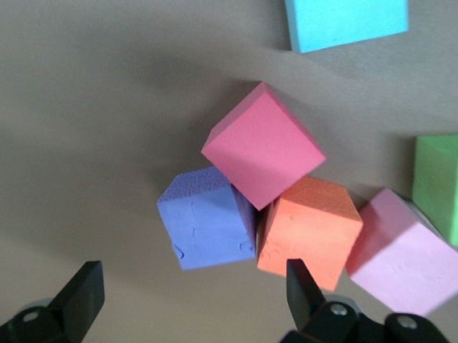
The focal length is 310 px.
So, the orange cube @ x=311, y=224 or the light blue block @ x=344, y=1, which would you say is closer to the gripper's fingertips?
orange cube
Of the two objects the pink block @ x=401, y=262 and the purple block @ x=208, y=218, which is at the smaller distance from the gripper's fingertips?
purple block
